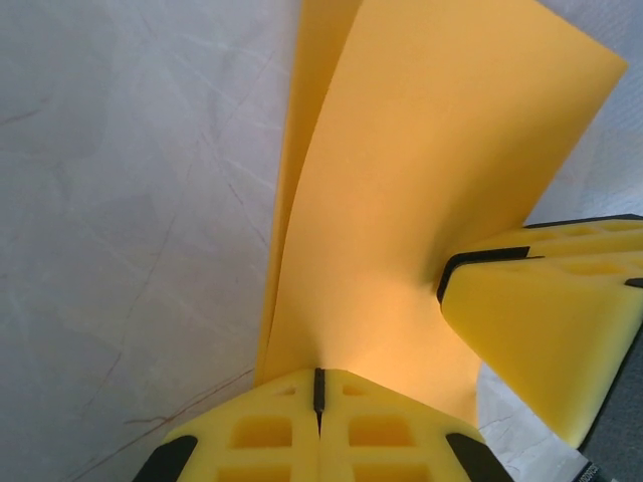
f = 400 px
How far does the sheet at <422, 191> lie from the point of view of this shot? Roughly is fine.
10 centimetres from the camera.

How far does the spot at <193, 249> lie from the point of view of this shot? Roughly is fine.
7 centimetres from the camera.

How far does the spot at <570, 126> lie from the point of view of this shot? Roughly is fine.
13 centimetres from the camera.

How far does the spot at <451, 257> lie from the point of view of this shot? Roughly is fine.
11 centimetres from the camera.

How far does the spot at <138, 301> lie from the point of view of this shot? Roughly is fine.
6 centimetres from the camera.

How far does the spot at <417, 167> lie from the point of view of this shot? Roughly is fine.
9 centimetres from the camera.

